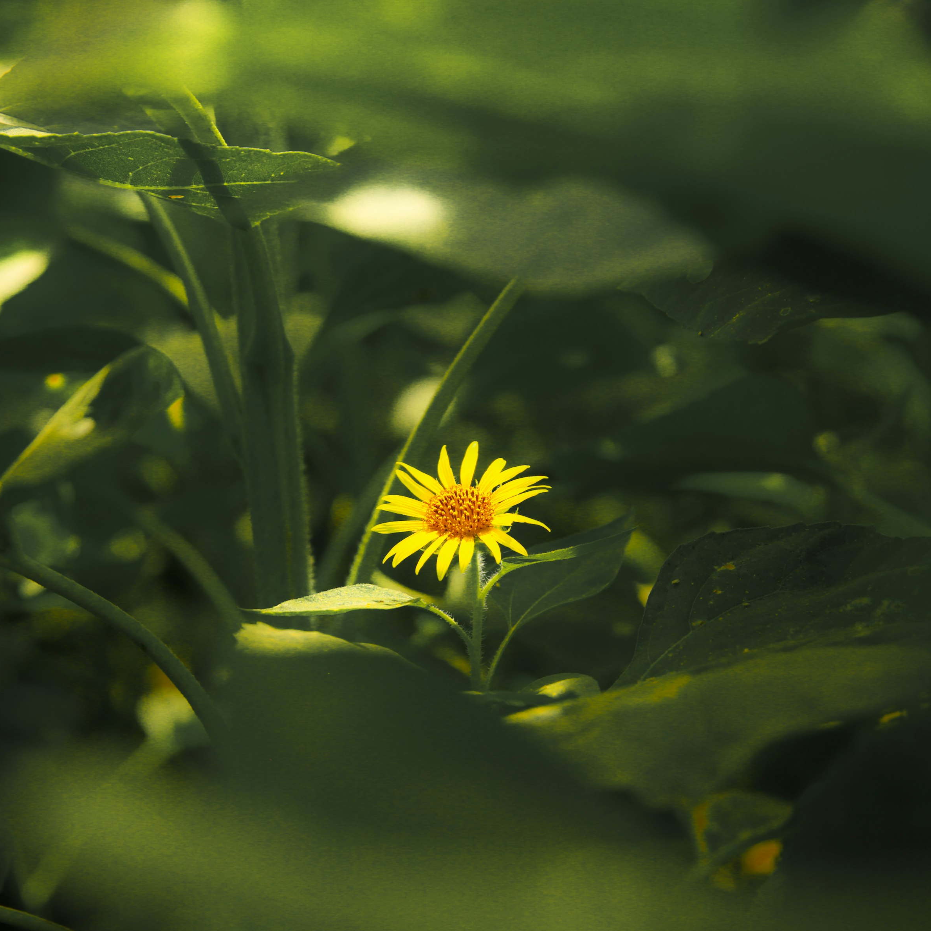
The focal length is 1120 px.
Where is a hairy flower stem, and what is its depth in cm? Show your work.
Pixel: (477, 624)
Edges: (477, 547), (479, 691)
Size in the image = sqrt((479 - 477)**2 + (691 - 547)**2) = 144 px
Real size ~ 6.5 cm
Distance from the camera = focal length * real size / size in the image = 1120 * 6.5 / 144 = 50.6 cm
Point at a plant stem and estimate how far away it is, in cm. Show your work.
Pixel: (270, 428)
Edges: (255, 227), (285, 600)
Size in the image = sqrt((285 - 255)**2 + (600 - 227)**2) = 374 px
Real size ~ 18.9 cm
Distance from the camera = focal length * real size / size in the image = 1120 * 18.9 / 374 = 56.6 cm
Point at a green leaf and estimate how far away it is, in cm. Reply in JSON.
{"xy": [775, 654], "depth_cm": 34.8}
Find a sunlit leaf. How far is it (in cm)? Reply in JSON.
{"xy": [124, 157], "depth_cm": 41.7}
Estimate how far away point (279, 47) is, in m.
0.18
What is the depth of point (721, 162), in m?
0.18
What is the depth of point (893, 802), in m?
0.34
